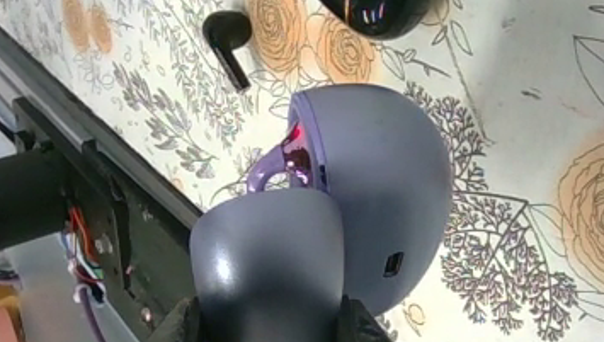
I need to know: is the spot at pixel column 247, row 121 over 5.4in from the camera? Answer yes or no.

yes

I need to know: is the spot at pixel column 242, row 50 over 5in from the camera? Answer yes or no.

yes

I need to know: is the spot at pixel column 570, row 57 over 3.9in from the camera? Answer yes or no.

yes

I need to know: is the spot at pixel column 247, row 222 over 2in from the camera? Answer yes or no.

yes

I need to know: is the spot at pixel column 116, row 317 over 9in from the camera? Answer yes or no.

yes

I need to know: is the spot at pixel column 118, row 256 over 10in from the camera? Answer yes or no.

yes

